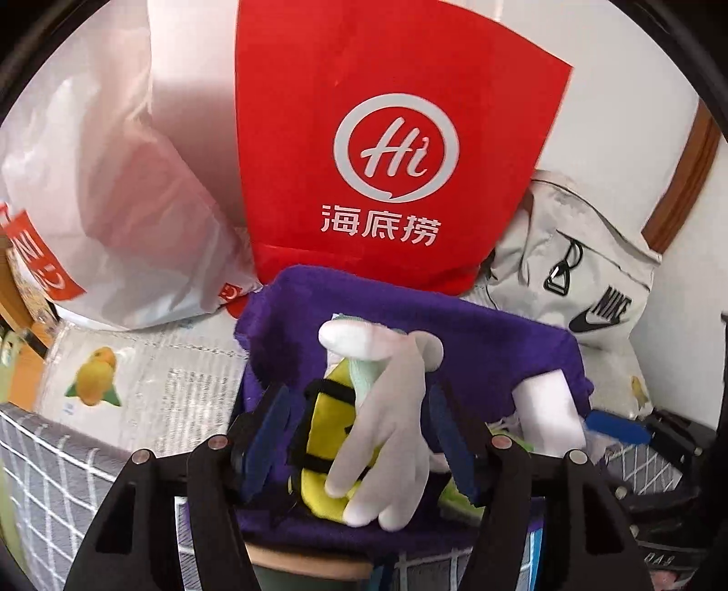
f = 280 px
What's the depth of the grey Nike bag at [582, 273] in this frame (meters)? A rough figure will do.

0.24 meters

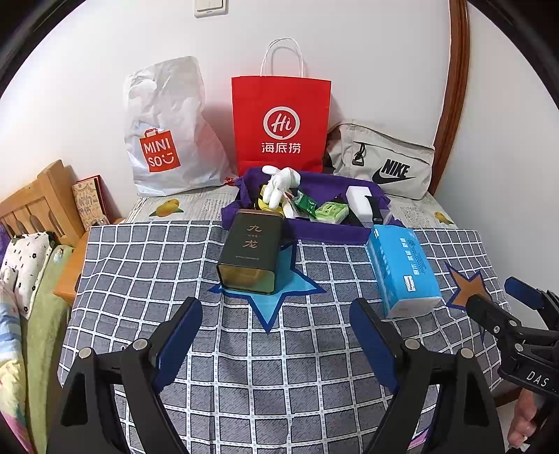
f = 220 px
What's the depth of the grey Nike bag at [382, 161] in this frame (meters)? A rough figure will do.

0.49 meters

